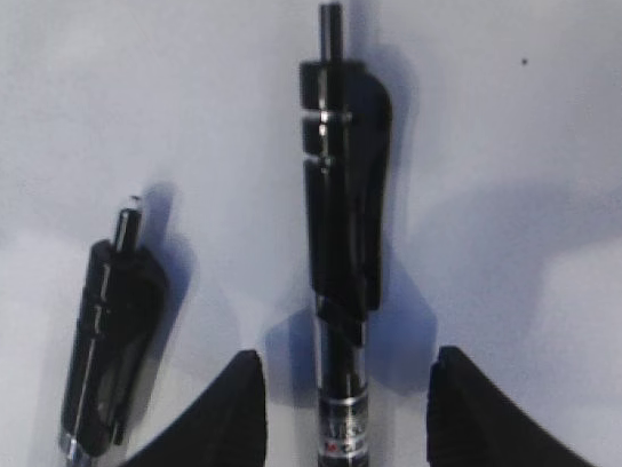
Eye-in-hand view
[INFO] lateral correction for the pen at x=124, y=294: Left.
